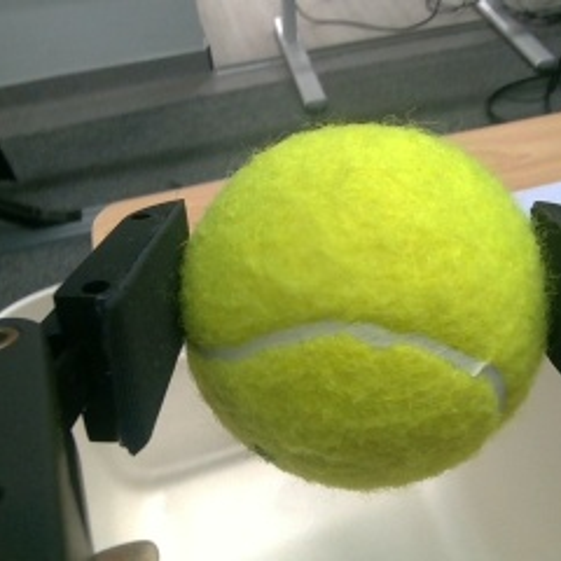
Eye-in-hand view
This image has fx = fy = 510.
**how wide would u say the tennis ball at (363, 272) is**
6.9 centimetres

